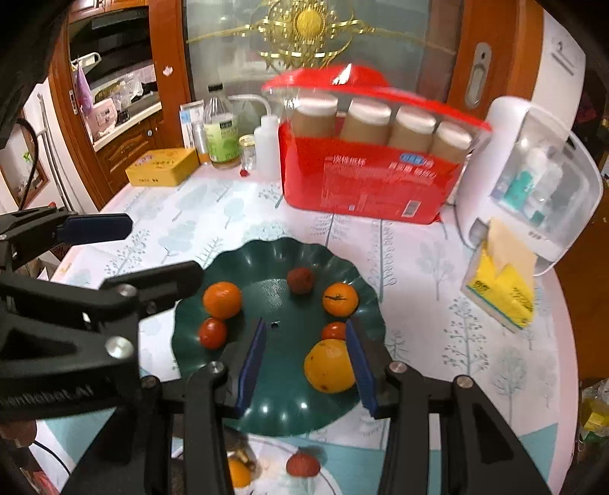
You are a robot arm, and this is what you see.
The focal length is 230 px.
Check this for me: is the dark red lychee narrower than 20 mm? No.
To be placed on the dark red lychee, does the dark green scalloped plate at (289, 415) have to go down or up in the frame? up
